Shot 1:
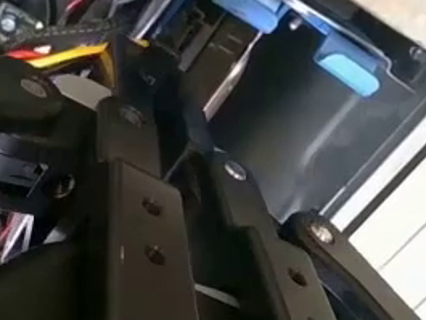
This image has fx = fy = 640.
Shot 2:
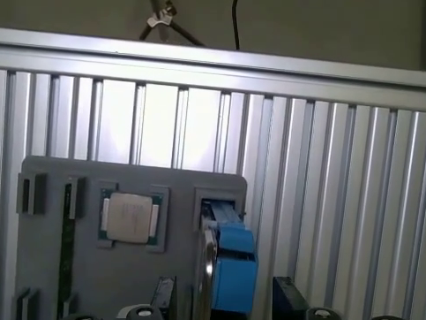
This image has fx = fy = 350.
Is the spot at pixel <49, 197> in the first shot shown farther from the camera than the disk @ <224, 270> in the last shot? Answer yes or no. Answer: no
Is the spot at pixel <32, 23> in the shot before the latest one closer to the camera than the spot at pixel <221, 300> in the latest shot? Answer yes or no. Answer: no
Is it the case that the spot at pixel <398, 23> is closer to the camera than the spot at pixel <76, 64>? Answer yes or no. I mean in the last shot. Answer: no
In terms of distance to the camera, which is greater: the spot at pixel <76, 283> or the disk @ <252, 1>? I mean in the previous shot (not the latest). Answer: the disk @ <252, 1>
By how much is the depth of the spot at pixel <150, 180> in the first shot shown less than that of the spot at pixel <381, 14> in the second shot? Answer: 108.4 cm
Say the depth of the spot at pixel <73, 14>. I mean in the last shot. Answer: 109.7 cm
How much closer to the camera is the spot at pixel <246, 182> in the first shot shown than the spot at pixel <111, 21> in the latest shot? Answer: 98.2 cm
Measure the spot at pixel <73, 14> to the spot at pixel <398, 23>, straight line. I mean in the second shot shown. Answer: 104.5 cm
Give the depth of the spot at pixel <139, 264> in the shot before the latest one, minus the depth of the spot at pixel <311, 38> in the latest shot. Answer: -108.0 cm
